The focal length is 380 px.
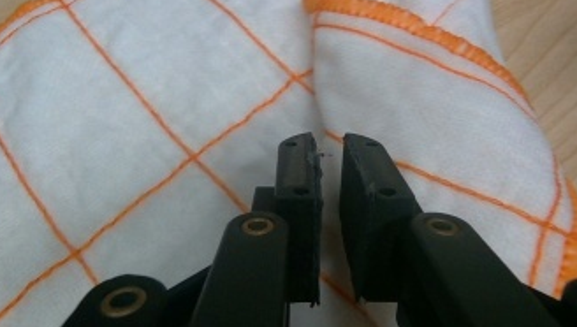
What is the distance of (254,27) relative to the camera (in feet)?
0.48

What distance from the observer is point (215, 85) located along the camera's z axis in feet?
0.46

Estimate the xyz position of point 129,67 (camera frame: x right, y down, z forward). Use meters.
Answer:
(-0.060, -0.036, 0.143)

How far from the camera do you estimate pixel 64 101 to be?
0.14 metres

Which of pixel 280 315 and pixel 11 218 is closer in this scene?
pixel 280 315

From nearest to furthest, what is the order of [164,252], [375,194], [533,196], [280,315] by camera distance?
[280,315], [375,194], [533,196], [164,252]

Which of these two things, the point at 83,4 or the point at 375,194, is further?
the point at 83,4

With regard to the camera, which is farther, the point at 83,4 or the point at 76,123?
the point at 83,4

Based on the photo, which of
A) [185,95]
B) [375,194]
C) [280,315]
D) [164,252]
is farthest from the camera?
[185,95]

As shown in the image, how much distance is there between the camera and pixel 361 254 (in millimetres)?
78

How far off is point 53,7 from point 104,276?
11.3 cm

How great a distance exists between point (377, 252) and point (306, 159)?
27 mm

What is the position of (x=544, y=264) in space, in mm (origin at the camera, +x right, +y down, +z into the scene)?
(62, 24, 92)

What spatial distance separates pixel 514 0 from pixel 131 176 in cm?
16.0

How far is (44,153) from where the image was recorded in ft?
0.43

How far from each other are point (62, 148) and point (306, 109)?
0.279 ft

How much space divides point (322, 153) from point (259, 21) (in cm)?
6.9

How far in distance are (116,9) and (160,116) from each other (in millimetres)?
55

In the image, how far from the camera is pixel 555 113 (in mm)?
130

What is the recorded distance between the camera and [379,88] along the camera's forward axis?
112mm

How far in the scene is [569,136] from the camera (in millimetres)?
127

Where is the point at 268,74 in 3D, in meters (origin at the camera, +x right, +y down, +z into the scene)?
(-0.007, -0.033, 0.140)

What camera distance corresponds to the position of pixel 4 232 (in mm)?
121
